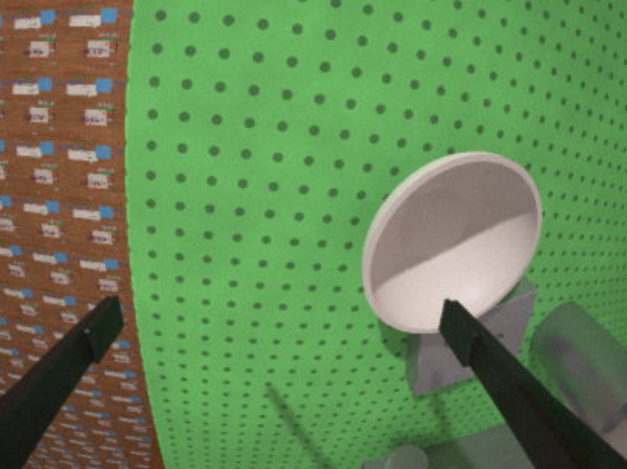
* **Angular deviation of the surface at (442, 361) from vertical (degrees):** 90
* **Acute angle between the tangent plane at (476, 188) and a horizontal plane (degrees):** 36
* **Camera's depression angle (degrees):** 59
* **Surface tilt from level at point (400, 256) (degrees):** 32
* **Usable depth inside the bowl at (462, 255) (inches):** 1.1
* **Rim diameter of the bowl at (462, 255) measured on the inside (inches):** 3.3
